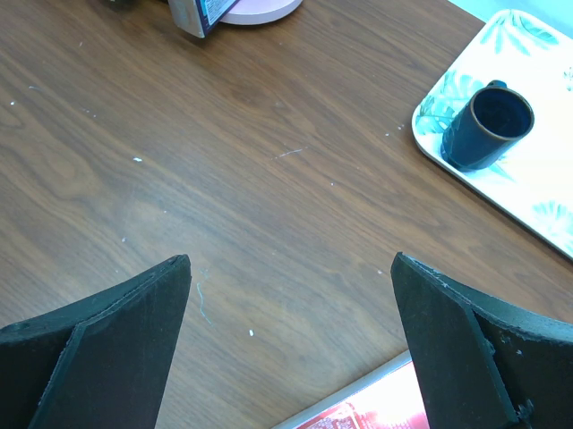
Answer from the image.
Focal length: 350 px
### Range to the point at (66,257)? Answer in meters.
around 0.326 m

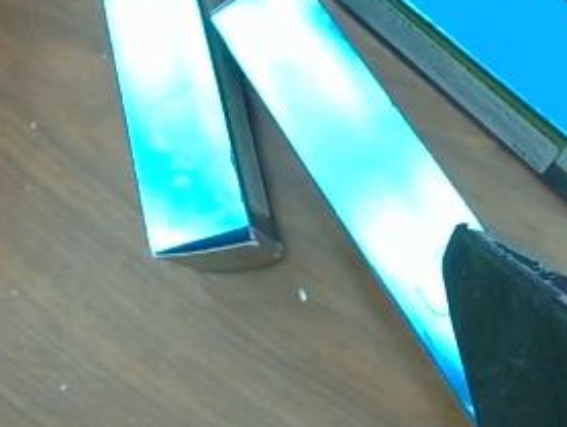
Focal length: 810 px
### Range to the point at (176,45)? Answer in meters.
around 0.313 m

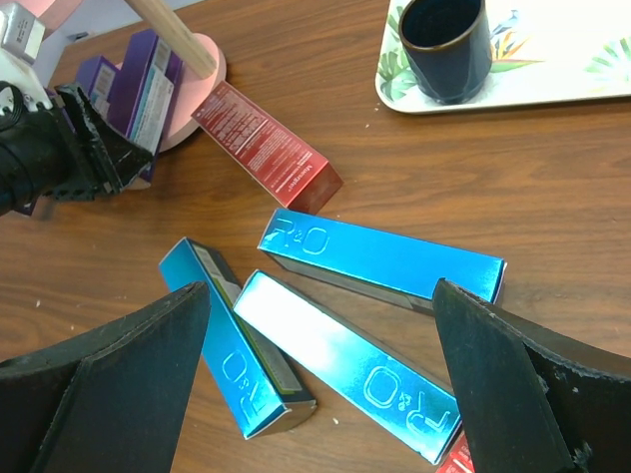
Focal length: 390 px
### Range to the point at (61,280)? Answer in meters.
around 0.511 m

